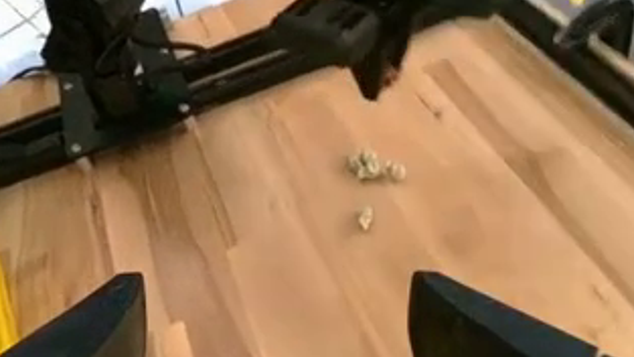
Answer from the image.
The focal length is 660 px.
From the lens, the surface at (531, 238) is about 466 mm away.
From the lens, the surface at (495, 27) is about 637 mm away.
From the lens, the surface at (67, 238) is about 531 mm away.
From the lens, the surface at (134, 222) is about 532 mm away.
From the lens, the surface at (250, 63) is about 640 mm away.
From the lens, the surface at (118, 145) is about 600 mm away.
